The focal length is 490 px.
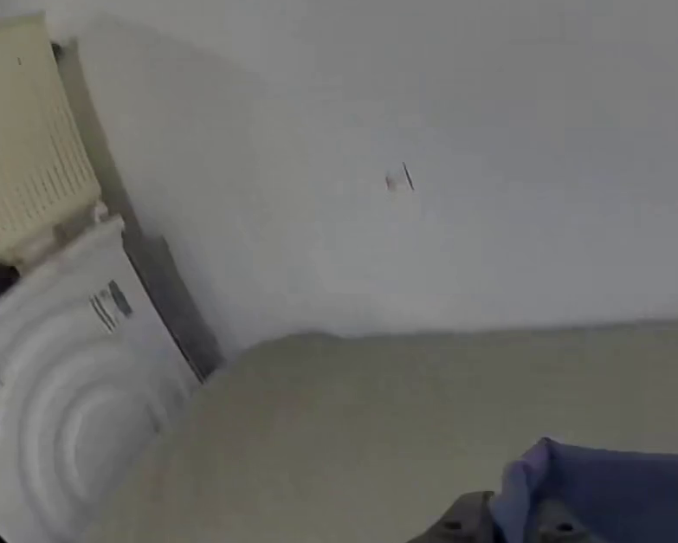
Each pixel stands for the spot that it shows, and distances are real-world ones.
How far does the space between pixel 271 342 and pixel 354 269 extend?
0.249 m

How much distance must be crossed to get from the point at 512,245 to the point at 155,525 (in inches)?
26.39

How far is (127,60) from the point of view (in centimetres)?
94.4

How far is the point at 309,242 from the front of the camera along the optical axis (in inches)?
35.91

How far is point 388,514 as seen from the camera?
498 millimetres

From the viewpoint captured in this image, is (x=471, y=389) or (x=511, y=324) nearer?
(x=471, y=389)

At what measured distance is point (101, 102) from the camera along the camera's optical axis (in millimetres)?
1042

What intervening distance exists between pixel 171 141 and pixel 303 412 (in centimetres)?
60.3

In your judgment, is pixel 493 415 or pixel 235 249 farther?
pixel 235 249

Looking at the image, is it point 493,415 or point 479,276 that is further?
point 479,276

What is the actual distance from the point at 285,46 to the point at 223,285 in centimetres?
54.0

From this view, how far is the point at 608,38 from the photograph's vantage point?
507 millimetres

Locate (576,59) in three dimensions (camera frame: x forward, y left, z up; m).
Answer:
(0.541, -0.285, 0.281)

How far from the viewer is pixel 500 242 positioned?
0.718 m

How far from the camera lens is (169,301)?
1.236 m

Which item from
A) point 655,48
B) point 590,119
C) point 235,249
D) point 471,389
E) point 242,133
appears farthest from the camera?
point 235,249

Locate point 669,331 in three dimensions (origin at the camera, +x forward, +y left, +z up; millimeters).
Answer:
(572, -456, -84)

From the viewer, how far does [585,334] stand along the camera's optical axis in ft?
2.132

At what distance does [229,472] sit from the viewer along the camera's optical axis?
0.676 m

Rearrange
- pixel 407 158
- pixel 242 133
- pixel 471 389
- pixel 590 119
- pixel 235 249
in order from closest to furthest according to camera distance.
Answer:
1. pixel 590 119
2. pixel 471 389
3. pixel 407 158
4. pixel 242 133
5. pixel 235 249

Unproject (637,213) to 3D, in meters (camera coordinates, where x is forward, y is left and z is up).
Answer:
(0.584, -0.404, 0.086)

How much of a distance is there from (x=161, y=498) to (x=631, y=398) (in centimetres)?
67.6

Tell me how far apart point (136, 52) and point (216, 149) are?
0.937ft
